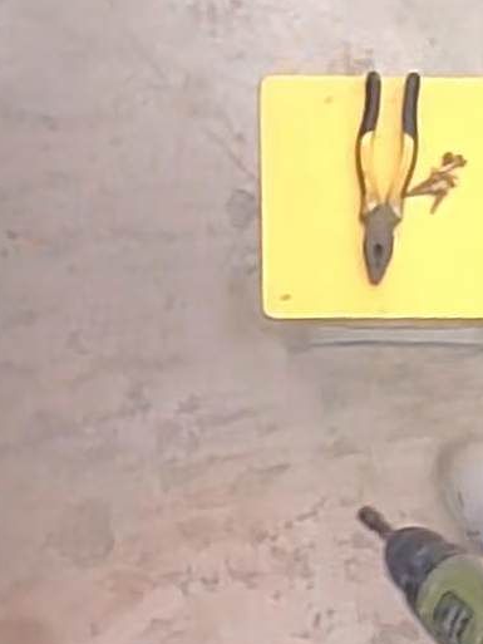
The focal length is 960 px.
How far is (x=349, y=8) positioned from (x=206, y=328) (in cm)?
47.3

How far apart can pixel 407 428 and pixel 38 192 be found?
57.9 centimetres

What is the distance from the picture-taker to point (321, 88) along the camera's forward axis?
0.92 meters

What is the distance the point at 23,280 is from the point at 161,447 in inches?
11.12

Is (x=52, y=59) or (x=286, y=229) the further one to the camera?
(x=52, y=59)

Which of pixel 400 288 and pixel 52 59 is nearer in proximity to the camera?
pixel 400 288

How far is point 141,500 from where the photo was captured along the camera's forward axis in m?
1.27

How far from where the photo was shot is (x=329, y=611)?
124.7 centimetres

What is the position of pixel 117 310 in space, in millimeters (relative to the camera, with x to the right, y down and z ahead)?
(-159, -12, 1299)

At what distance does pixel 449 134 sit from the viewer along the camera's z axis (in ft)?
2.97

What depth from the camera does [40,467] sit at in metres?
1.30

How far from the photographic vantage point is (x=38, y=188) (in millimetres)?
1334

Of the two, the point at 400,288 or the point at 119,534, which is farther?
the point at 119,534

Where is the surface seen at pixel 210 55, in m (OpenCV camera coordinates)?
(-0.038, -0.357, 1.358)

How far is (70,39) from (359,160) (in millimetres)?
619

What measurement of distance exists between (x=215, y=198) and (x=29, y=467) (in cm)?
43.2

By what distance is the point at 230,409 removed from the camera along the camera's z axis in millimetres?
1282

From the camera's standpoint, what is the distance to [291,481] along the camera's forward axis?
49.87 inches

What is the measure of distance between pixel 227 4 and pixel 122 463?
0.64 m

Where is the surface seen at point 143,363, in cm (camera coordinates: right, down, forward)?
(-12.6, 5.7, 129.1)

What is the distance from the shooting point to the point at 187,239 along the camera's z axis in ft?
4.32
